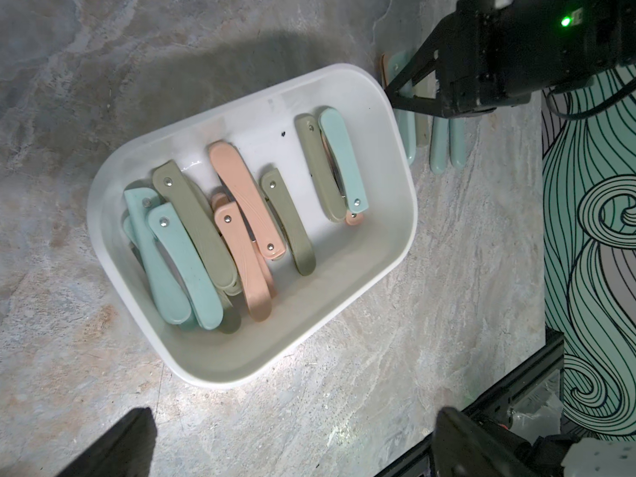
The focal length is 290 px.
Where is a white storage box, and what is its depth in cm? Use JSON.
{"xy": [212, 358], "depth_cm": 21.7}
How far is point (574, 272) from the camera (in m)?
0.549
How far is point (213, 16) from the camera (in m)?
0.235
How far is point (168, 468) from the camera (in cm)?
24.6
